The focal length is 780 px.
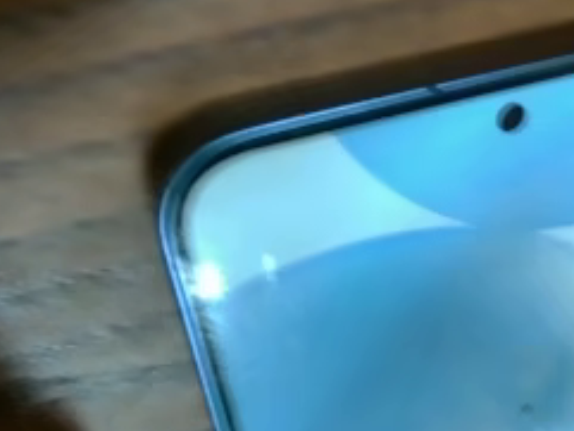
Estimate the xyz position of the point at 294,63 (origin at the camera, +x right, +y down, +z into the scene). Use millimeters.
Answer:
(1, -16, 82)

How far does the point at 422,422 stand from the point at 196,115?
0.051m

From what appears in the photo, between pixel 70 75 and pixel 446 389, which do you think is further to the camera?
pixel 446 389

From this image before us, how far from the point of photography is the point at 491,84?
0.084m

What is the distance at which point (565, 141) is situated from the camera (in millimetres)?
87

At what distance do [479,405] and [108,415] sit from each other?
4.8 centimetres

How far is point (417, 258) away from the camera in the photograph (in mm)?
89

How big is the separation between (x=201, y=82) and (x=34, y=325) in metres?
0.032

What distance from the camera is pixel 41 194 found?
0.269ft

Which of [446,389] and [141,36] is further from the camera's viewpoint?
[446,389]

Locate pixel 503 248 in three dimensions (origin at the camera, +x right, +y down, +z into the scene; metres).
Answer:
(0.027, 0.004, 0.092)

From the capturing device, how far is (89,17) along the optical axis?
7.5 cm

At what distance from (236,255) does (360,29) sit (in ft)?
0.088

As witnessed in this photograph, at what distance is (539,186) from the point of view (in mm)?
89

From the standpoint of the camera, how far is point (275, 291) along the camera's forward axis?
0.283ft

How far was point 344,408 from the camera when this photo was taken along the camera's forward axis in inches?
3.84

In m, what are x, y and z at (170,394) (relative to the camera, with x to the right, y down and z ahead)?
(-0.014, 0.022, 0.099)

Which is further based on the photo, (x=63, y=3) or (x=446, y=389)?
(x=446, y=389)

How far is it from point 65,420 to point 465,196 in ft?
0.173

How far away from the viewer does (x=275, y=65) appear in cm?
8.1
